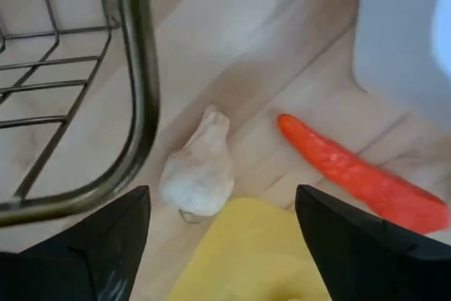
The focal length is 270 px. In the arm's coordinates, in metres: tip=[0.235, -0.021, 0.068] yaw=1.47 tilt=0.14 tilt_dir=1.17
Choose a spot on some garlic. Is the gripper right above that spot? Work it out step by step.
Garlic: pixel (197, 176)
Going straight down, the gripper lands at: (197, 136)
Gap right in the image: about -0.002 m
Gap up in the image: about -0.019 m
Image right, in the arm's axes = (cos(yaw), sin(yaw)) = (cos(1.47), sin(1.47)) = (0.101, 0.995)
Image up, in the arm's axes = (-sin(yaw), cos(yaw)) = (-0.995, 0.101)
Move = gap right * image right + gap up * image up = -0.002 * (0.101, 0.995) + (-0.019) * (-0.995, 0.101) = (0.019, -0.004) m
Target = tip + move = (0.235, -0.021) + (0.019, -0.004) = (0.254, -0.025) m
Length of the move = sqrt(0.019^2 + (-0.004)^2) = 0.019 m
Lined up (within 0.02 m)? 0.019 < 0.02, so yes
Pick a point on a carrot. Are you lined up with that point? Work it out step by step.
Carrot: pixel (407, 205)
Going straight down, the gripper lands at: (197, 136)
Gap right in the image: about 0.139 m
Gap up in the image: about -0.044 m
Image right, in the arm's axes = (cos(yaw), sin(yaw)) = (cos(1.47), sin(1.47)) = (0.101, 0.995)
Image up, in the arm's axes = (-sin(yaw), cos(yaw)) = (-0.995, 0.101)
Move = gap right * image right + gap up * image up = 0.139 * (0.101, 0.995) + (-0.044) * (-0.995, 0.101) = (0.058, 0.134) m
Target = tip + move = (0.235, -0.021) + (0.058, 0.134) = (0.293, 0.113) m
Length of the move = sqrt(0.058^2 + 0.134^2) = 0.146 m
Lined up (within 0.02 m)? 0.146 >= 0.02, so no
